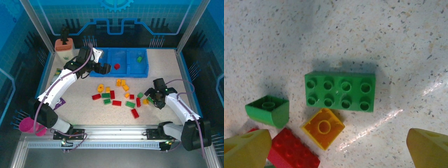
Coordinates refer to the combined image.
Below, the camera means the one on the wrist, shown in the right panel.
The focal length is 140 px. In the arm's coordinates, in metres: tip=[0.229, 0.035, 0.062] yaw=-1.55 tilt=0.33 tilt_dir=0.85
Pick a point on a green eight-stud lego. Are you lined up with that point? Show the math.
Green eight-stud lego: pixel (341, 91)
Where the gripper would land: (351, 106)
Error right in the picture: about -0.006 m
Error up in the picture: about 0.023 m
Picture right, in the arm's axes = (cos(yaw), sin(yaw)) = (cos(-1.55), sin(-1.55)) = (0.021, -1.000)
Picture up, in the arm's axes = (-sin(yaw), cos(yaw)) = (1.000, 0.021)
Move = error right * picture right + error up * picture up = -0.006 * (0.021, -1.000) + 0.023 * (1.000, 0.021) = (0.023, 0.006) m
Goal = tip + move = (0.229, 0.035) + (0.023, 0.006) = (0.252, 0.041) m
Length of the move = sqrt(0.023^2 + 0.006^2) = 0.024 m
Lined up (within 0.02 m)? 0.024 >= 0.02, so no
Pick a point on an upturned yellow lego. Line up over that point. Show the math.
Upturned yellow lego: pixel (323, 127)
Where the gripper would land: (351, 106)
Error right in the picture: about -0.025 m
Error up in the picture: about -0.018 m
Picture right, in the arm's axes = (cos(yaw), sin(yaw)) = (cos(-1.55), sin(-1.55)) = (0.021, -1.000)
Picture up, in the arm's axes = (-sin(yaw), cos(yaw)) = (1.000, 0.021)
Move = error right * picture right + error up * picture up = -0.025 * (0.021, -1.000) + (-0.018) * (1.000, 0.021) = (-0.019, 0.025) m
Goal = tip + move = (0.229, 0.035) + (-0.019, 0.025) = (0.210, 0.060) m
Length of the move = sqrt((-0.019)^2 + 0.025^2) = 0.031 m
Lined up before moving (within 0.02 m)? 0.031 >= 0.02, so no
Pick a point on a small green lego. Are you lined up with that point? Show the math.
Small green lego: pixel (269, 110)
Where the gripper would land: (351, 106)
Error right in the picture: about -0.084 m
Error up in the picture: about -0.002 m
Picture right, in the arm's axes = (cos(yaw), sin(yaw)) = (cos(-1.55), sin(-1.55)) = (0.021, -1.000)
Picture up, in the arm's axes = (-sin(yaw), cos(yaw)) = (1.000, 0.021)
Move = error right * picture right + error up * picture up = -0.084 * (0.021, -1.000) + (-0.002) * (1.000, 0.021) = (-0.004, 0.084) m
Goal = tip + move = (0.229, 0.035) + (-0.004, 0.084) = (0.225, 0.119) m
Length of the move = sqrt((-0.004)^2 + 0.084^2) = 0.084 m
Lined up (within 0.02 m)? 0.084 >= 0.02, so no
